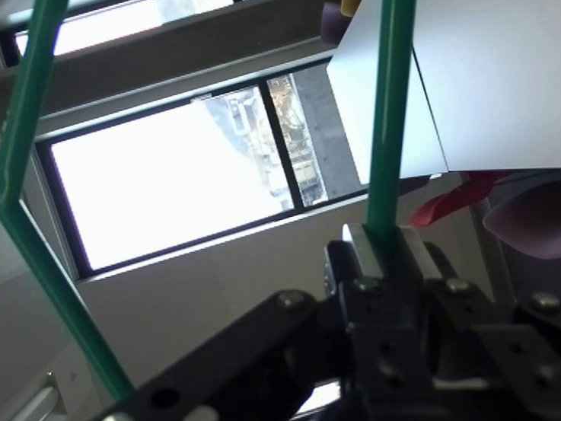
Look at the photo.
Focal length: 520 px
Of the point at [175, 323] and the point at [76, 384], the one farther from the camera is the point at [175, 323].
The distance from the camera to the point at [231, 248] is 3.6 m.
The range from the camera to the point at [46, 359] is 2.2 m.
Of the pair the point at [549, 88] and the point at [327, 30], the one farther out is the point at [327, 30].
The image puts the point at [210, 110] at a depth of 3.7 m.
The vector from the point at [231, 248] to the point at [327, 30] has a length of 1.6 m.
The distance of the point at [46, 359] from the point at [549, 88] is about 2.1 m.
